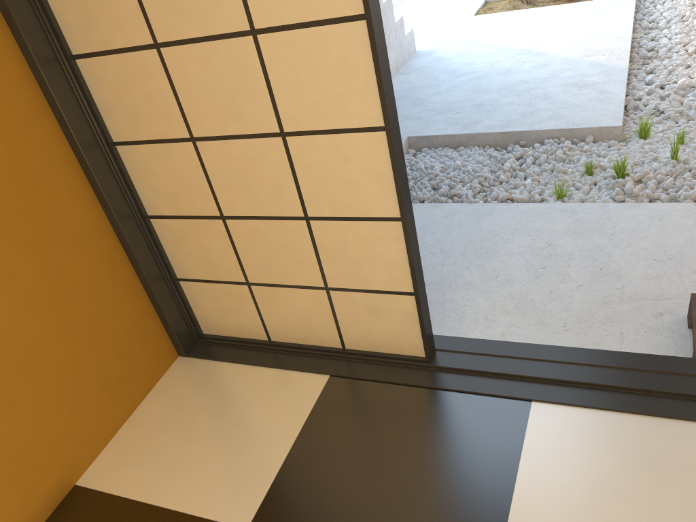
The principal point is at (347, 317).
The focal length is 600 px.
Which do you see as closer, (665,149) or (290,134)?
(290,134)

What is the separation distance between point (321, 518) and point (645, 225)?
6.15 feet

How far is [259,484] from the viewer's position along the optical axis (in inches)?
68.4

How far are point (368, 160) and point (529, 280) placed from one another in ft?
3.67

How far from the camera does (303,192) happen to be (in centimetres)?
171

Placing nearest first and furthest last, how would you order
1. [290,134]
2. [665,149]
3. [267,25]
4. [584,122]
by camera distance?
[267,25]
[290,134]
[665,149]
[584,122]

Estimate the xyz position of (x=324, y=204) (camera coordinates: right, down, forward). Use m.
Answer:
(-0.07, -0.32, 1.71)

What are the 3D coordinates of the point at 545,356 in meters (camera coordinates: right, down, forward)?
(0.62, 0.12, 1.89)

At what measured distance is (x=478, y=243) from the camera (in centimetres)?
270

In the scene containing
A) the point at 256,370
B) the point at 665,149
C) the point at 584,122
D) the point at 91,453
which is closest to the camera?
the point at 91,453

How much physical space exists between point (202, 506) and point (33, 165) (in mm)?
1072

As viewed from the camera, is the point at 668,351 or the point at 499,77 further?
the point at 499,77

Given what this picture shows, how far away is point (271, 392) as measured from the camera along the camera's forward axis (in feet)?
6.66

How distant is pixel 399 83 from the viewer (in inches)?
175

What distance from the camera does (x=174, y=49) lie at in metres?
1.57

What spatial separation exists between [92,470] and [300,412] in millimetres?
689

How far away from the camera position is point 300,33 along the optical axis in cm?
141

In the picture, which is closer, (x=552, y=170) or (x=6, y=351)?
(x=6, y=351)

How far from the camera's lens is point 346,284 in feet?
6.18

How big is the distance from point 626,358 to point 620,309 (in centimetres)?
43

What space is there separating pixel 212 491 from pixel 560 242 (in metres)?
1.75

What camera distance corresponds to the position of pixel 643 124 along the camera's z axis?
3.15 m

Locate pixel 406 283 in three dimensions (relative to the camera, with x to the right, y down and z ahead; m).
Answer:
(0.18, -0.10, 1.79)
